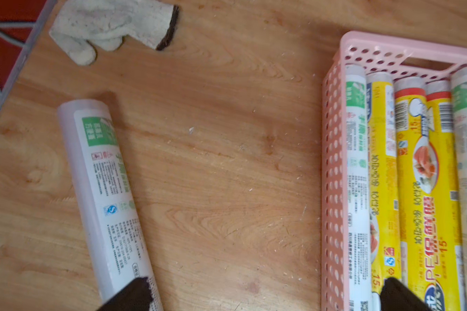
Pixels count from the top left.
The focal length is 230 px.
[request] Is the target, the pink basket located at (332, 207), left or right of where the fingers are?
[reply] Right.
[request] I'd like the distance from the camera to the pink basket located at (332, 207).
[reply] 27.0 centimetres.
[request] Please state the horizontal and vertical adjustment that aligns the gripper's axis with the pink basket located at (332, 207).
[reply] 8.3 centimetres right, 8.3 centimetres down.
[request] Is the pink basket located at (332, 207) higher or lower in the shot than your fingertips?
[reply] Higher.
